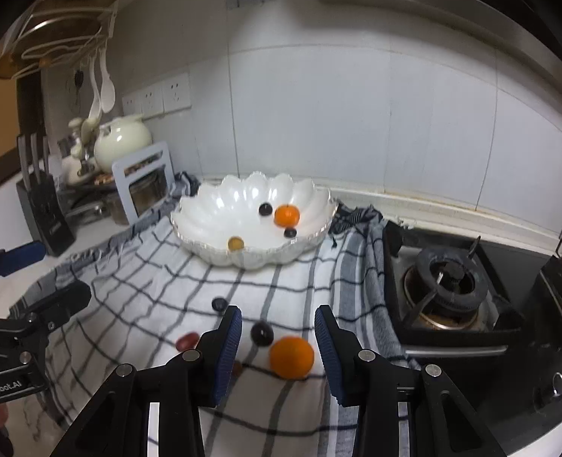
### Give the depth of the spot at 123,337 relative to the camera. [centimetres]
23.0

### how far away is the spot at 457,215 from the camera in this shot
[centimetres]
42.8

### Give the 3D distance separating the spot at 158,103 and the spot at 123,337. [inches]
21.5

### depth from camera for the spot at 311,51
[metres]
0.361

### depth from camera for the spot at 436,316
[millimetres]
229

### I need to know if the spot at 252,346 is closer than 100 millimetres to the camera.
no

